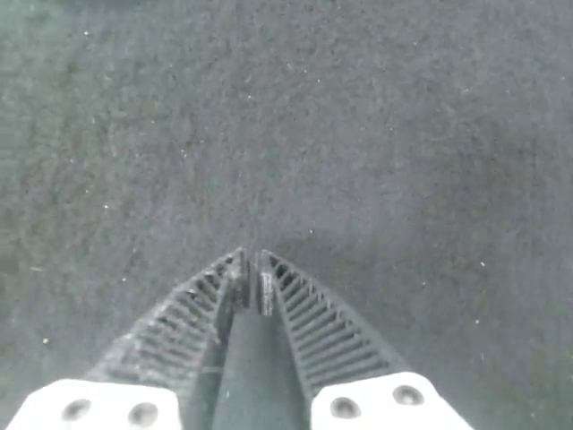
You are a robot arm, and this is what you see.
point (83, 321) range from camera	13.2cm
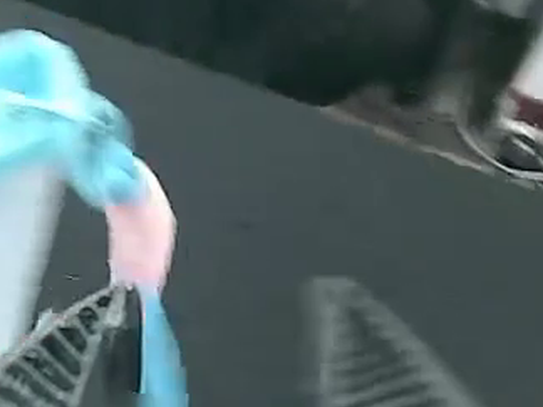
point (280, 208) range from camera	41.3cm
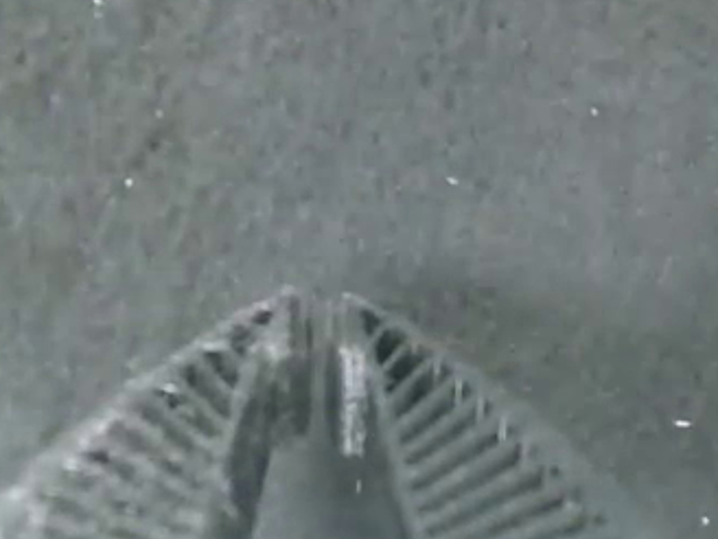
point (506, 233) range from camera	14.0cm
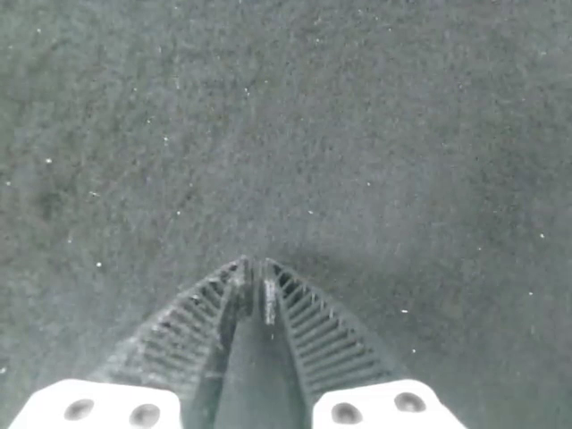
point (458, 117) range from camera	15.3cm
